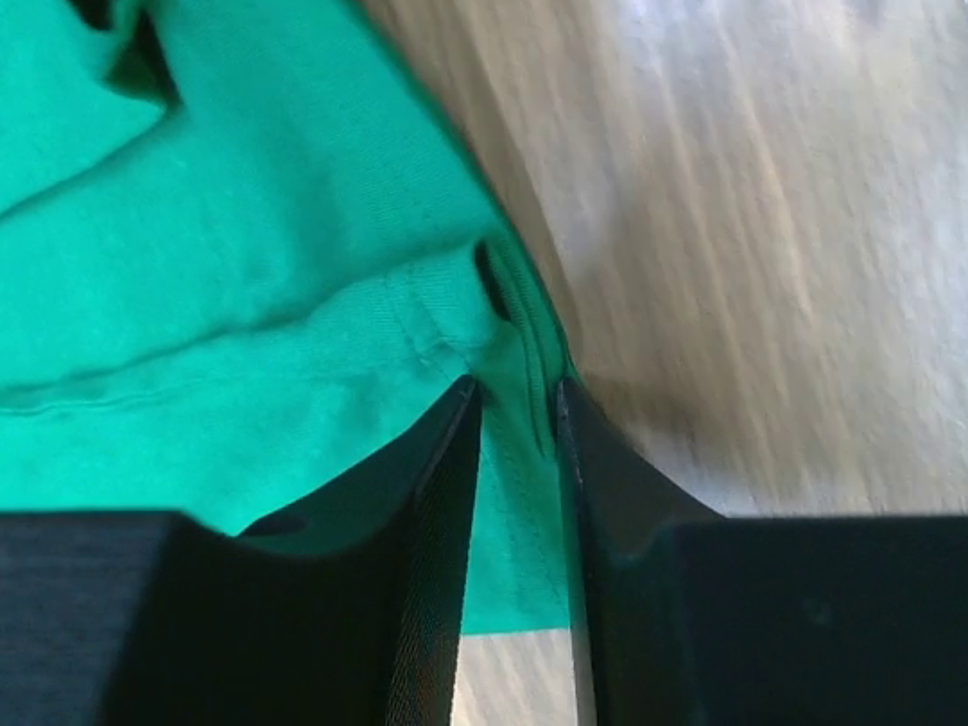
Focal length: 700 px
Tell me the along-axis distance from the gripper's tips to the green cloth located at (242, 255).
3.7 cm

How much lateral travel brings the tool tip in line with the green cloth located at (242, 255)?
left 6.7 cm

